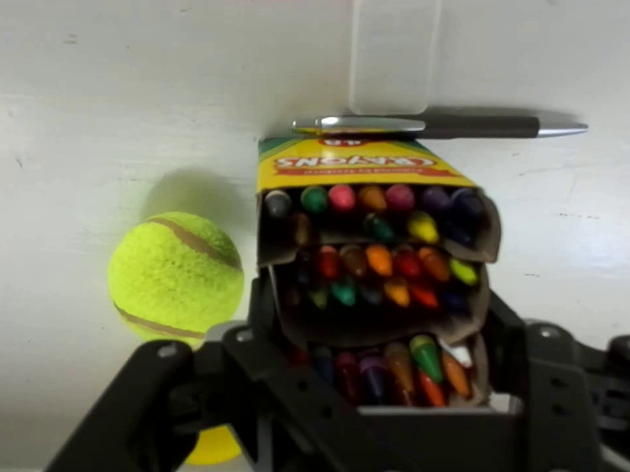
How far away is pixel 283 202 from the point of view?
0.494ft

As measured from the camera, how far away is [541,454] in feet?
0.255

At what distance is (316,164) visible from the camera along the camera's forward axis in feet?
0.584

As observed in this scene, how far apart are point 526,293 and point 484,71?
0.418 feet

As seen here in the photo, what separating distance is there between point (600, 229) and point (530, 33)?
111 mm

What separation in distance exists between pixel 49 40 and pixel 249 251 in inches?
5.21

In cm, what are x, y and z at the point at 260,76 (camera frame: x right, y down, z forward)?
(-2.4, -7.0, 21.1)

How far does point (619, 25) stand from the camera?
0.699ft

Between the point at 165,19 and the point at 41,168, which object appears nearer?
the point at 165,19

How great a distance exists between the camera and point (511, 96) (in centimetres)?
22.4

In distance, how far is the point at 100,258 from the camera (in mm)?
250

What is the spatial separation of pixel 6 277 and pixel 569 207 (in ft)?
0.980

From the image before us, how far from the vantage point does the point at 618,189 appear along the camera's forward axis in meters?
0.250

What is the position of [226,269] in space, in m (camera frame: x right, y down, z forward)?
(-0.040, 0.015, 0.212)

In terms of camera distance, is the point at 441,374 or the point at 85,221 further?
the point at 85,221

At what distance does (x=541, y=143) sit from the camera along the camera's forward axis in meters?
0.236
